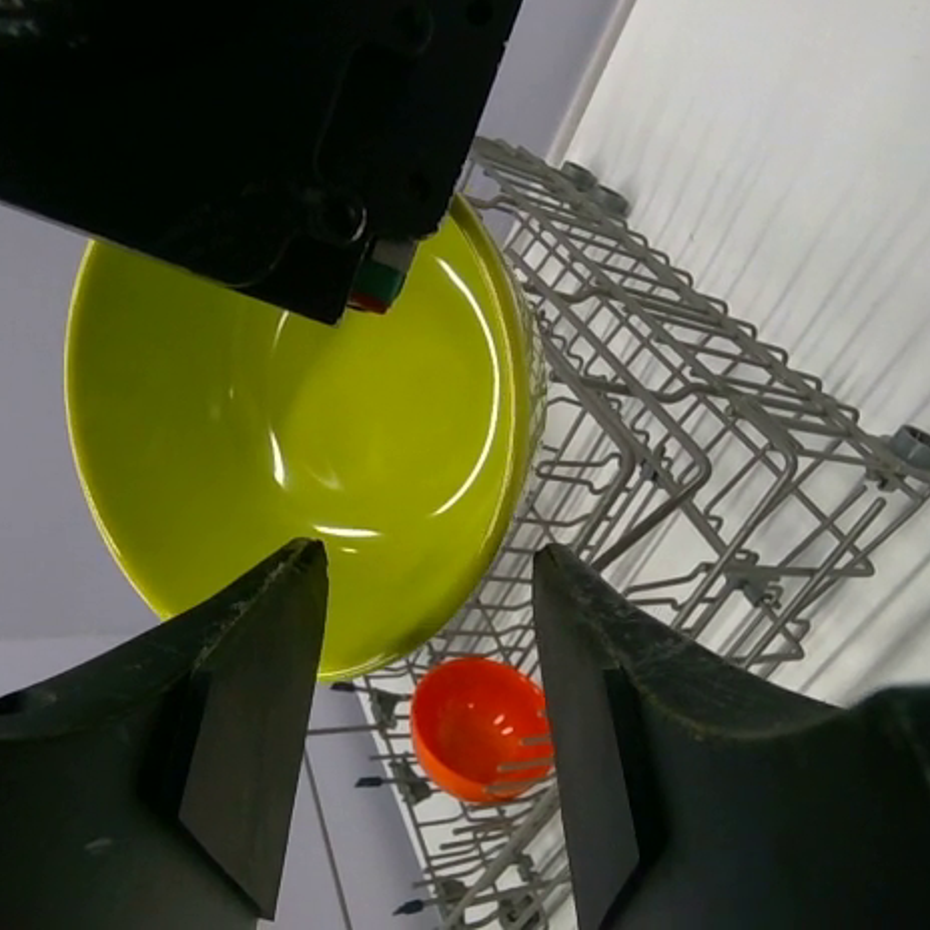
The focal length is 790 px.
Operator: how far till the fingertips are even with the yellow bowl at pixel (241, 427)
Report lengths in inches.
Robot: Approx. 2.0 inches.
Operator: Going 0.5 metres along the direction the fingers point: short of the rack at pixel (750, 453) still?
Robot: No.
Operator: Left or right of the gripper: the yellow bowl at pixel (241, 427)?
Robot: Easy: left.
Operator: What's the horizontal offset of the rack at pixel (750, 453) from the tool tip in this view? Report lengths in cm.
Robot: Maybe 19.2 centimetres right.
